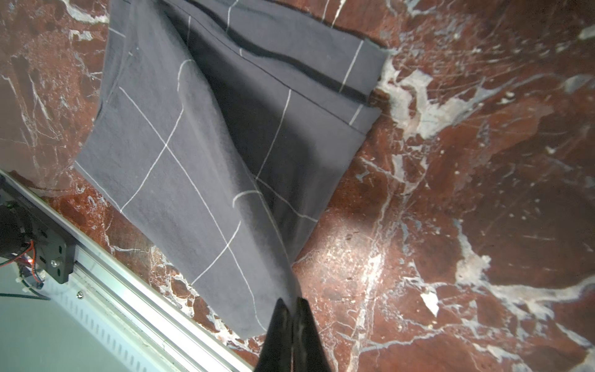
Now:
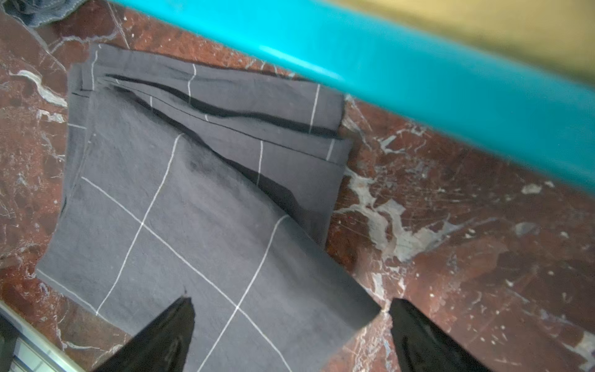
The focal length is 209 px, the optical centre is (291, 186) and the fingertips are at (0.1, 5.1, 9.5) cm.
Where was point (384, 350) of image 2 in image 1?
[401, 234]
